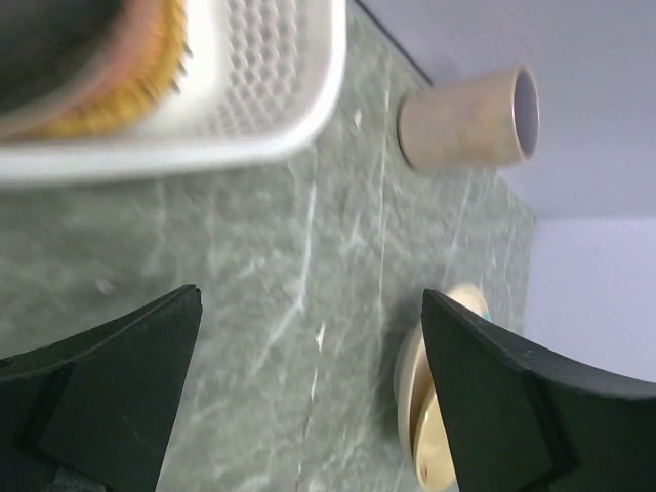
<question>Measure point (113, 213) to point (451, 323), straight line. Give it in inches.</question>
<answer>7.1 in</answer>
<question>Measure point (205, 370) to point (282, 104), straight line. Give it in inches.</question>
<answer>6.6 in</answer>
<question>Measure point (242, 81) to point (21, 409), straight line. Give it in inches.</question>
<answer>8.4 in</answer>
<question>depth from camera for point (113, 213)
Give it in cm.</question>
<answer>21.0 cm</answer>
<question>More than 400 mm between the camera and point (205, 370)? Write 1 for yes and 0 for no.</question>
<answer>0</answer>
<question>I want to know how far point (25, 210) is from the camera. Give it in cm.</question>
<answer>18.1 cm</answer>
